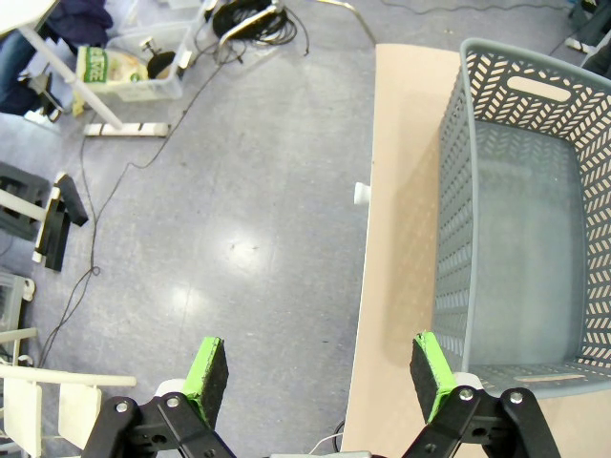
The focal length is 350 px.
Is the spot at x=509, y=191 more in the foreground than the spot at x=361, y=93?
yes
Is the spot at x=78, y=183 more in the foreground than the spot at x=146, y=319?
no
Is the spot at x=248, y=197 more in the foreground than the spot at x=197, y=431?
no
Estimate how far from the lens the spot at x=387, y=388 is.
approximately 0.32 metres
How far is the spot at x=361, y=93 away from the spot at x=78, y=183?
approximately 1.38 metres
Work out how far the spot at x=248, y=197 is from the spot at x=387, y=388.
approximately 1.07 metres
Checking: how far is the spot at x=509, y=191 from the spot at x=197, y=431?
approximately 0.39 metres
